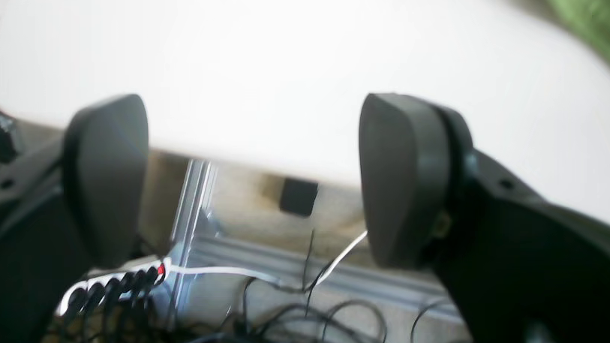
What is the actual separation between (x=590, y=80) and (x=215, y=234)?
95.2 cm

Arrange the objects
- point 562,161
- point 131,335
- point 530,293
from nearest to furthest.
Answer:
point 530,293, point 562,161, point 131,335

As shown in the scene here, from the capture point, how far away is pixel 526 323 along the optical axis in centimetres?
7.3

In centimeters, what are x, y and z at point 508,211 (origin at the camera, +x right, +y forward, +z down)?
(3.4, 7.4, 0.7)

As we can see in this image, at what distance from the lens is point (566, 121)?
0.202 m

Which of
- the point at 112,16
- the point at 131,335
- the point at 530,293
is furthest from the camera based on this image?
the point at 131,335

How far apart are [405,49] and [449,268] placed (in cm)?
16.2

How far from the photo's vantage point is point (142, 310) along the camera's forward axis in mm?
866

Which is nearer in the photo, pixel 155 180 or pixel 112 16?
pixel 112 16

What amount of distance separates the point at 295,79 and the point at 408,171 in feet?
0.536

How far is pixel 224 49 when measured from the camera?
24.9 cm

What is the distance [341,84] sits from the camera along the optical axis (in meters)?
0.228

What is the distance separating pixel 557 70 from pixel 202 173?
3.131ft

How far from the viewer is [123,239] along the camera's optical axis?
0.315ft

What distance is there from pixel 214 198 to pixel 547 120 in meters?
0.972

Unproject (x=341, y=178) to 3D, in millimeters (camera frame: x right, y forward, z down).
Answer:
(18, 220, 3)

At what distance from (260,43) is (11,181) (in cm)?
19.3

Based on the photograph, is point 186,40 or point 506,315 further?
point 186,40

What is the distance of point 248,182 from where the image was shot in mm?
1086

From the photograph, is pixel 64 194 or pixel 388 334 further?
pixel 388 334

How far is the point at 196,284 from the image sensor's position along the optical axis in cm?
106.1

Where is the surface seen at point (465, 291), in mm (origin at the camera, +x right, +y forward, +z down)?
(31, 86, 24)

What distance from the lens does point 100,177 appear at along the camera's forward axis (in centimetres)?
8.3
